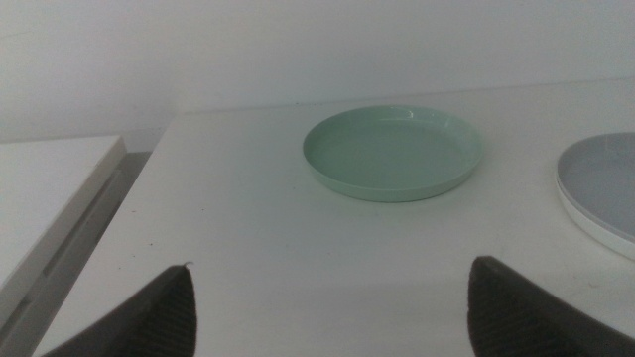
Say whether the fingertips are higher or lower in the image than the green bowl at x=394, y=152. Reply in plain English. In the image, the fingertips appear lower than the green bowl at x=394, y=152.
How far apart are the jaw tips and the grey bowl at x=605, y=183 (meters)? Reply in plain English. Distance from the fingertips to the grey bowl at x=605, y=183: 0.373 metres.
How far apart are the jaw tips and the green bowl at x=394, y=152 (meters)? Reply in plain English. Distance from the fingertips to the green bowl at x=394, y=152: 0.376 metres.
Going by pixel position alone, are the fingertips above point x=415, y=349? Yes.
